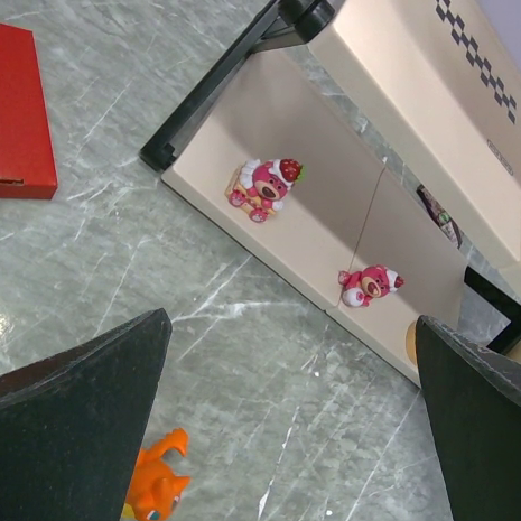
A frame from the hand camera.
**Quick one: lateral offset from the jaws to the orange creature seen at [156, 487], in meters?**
0.096 meters to the left

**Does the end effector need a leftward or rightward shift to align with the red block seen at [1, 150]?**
left

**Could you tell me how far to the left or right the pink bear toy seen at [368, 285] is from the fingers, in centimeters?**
6.9 centimeters to the right

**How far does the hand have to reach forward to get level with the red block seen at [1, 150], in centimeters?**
around 17.6 centimeters

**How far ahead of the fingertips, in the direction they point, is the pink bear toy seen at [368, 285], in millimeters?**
around 212 millimeters

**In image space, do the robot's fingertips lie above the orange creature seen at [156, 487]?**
yes

